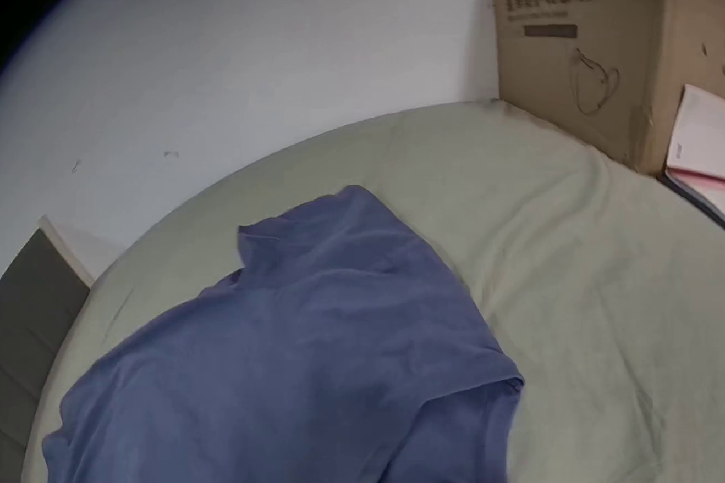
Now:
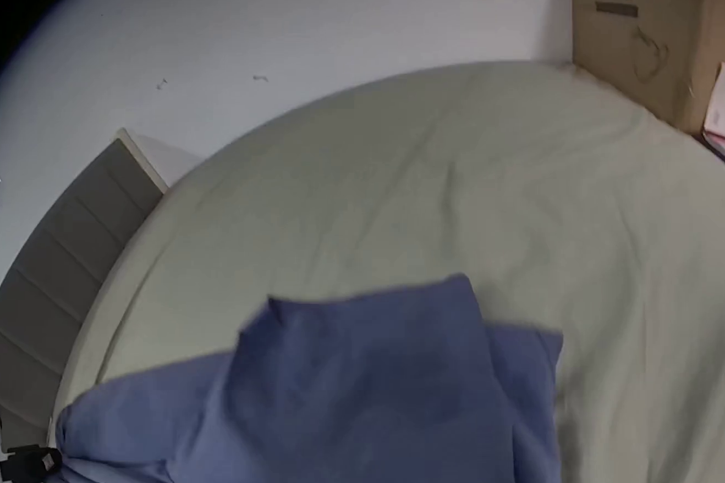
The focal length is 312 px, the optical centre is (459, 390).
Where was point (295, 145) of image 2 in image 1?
[202, 247]
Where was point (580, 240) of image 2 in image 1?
[580, 422]
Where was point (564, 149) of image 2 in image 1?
[527, 240]
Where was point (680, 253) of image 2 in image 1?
[697, 398]
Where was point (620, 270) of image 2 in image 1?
[636, 461]
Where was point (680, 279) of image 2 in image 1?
[703, 445]
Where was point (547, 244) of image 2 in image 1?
[538, 440]
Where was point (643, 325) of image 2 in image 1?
out of view
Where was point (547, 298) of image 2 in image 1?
out of view
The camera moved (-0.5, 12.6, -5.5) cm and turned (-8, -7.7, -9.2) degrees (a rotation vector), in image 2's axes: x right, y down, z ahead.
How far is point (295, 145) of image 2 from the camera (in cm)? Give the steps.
Same point in image 1: (202, 247)
Lens distortion: too large to triangulate
Depth by eye ≈ 40.9 cm
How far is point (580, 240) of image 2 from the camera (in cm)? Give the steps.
Same point in image 1: (580, 422)
Lens distortion: too large to triangulate
Depth by eye ≈ 21.7 cm
